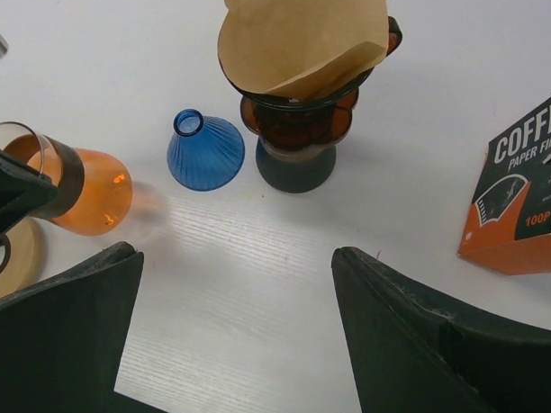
(1) How far does the TCP still need to travel forward to reach the level of the blue cone?
Options: 227 millimetres | 356 millimetres
Solution: 227 millimetres
(2) Does reaching the blue cone mean moving the hand left or right?
Options: right | left
Solution: left
